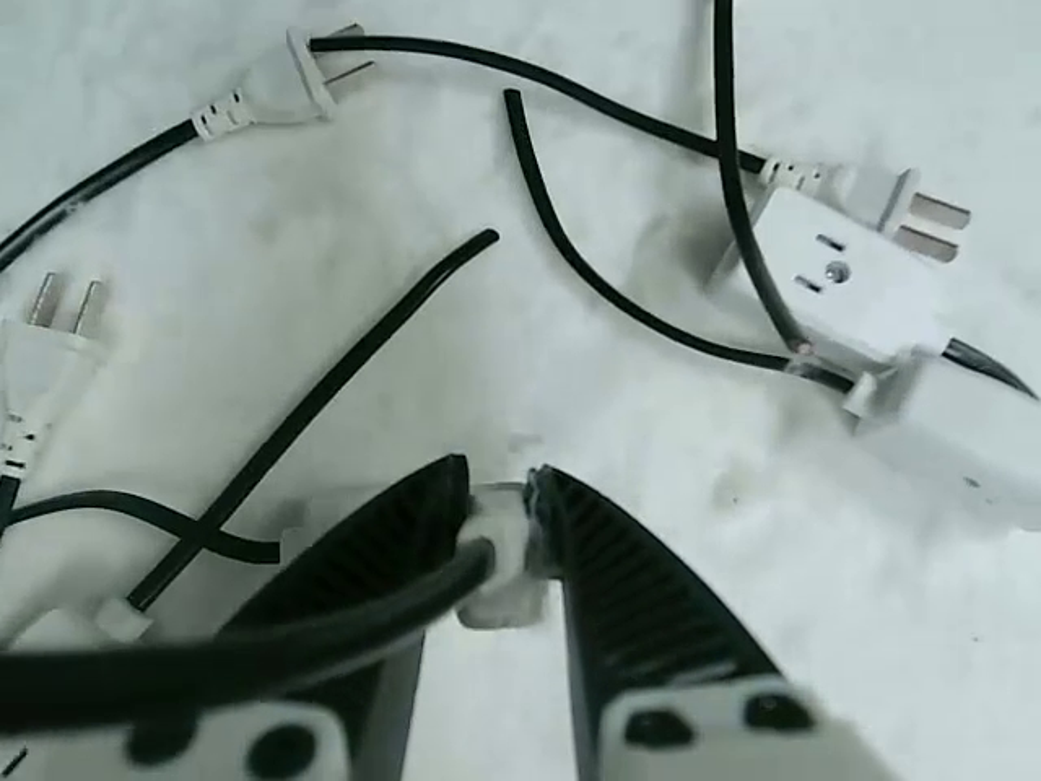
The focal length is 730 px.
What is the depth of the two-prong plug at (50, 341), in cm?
19.9
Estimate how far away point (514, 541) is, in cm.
12.3
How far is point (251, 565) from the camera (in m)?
0.181
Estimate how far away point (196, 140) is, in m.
0.204
